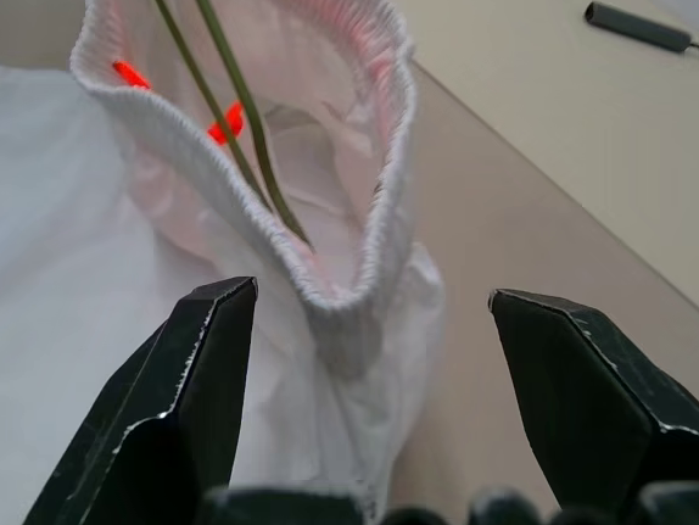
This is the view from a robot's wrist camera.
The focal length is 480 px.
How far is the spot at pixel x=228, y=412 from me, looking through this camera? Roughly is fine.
roughly 8 centimetres
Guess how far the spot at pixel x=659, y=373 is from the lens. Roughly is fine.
roughly 6 centimetres
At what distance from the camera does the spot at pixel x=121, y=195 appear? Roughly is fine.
roughly 26 centimetres
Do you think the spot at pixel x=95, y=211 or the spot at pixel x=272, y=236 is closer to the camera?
the spot at pixel x=272, y=236
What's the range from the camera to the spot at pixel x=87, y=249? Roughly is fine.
roughly 24 centimetres
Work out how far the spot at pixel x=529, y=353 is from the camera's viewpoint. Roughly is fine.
roughly 9 centimetres
